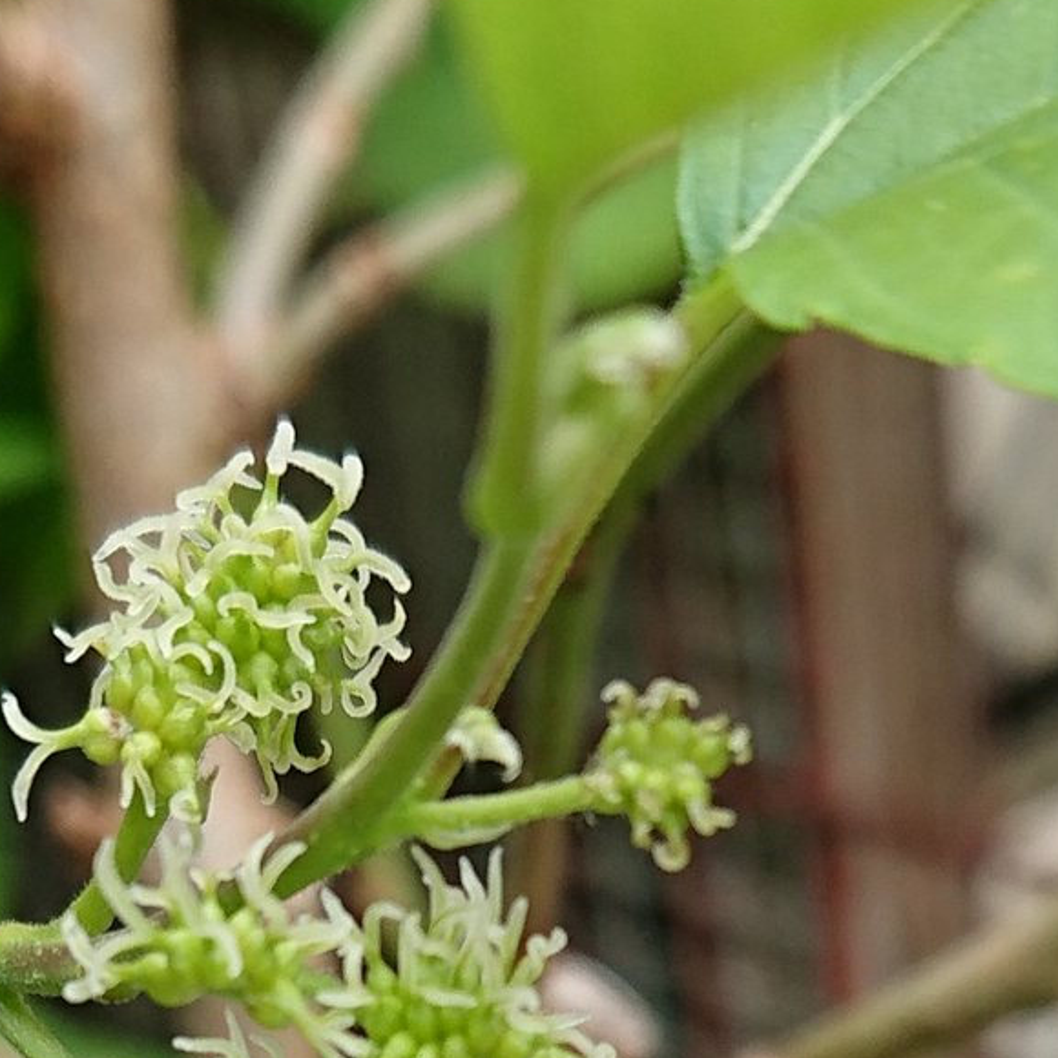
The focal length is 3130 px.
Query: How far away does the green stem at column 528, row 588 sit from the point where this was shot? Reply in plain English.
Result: It's 13.5 centimetres away.
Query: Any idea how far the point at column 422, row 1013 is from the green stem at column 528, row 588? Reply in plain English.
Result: About 2.0 centimetres, straight-line.
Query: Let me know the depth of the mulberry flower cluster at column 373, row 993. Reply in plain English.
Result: The camera is 14.0 centimetres from the mulberry flower cluster at column 373, row 993.
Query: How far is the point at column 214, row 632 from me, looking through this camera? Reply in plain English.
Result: Roughly 14.1 centimetres.
